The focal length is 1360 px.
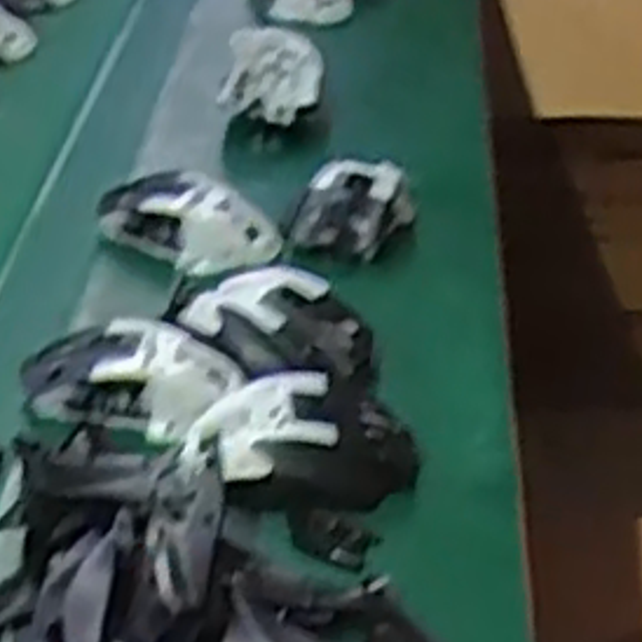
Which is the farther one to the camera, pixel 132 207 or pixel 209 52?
pixel 209 52

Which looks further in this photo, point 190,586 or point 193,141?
point 193,141

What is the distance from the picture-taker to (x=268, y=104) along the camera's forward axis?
94.4 cm

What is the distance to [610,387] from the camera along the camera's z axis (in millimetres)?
1521

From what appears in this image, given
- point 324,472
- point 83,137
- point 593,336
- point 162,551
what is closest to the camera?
point 162,551

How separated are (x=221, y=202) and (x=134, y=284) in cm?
7.2

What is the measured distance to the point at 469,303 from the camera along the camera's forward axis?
2.693ft

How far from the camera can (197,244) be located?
0.810 metres

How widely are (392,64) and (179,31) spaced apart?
166 millimetres

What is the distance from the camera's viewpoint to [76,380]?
0.678 meters

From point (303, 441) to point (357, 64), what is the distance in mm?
493

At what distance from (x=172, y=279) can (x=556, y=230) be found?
0.683 meters

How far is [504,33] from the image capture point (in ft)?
4.600

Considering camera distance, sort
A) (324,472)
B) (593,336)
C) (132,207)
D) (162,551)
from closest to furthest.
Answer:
(162,551), (324,472), (132,207), (593,336)

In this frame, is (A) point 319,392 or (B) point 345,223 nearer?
(A) point 319,392

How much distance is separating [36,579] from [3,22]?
1.962ft

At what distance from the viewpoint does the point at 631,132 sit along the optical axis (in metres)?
1.422

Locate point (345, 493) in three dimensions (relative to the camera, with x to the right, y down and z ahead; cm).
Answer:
(1.2, 8.2, 64.4)

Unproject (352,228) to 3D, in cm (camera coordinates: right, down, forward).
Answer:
(1.9, -5.5, 81.3)

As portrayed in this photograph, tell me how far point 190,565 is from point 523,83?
92.9cm

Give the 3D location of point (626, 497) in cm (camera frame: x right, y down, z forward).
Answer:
(36.2, 20.9, 159.0)

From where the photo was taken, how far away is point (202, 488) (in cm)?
60.0

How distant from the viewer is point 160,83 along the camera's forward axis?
1026 mm
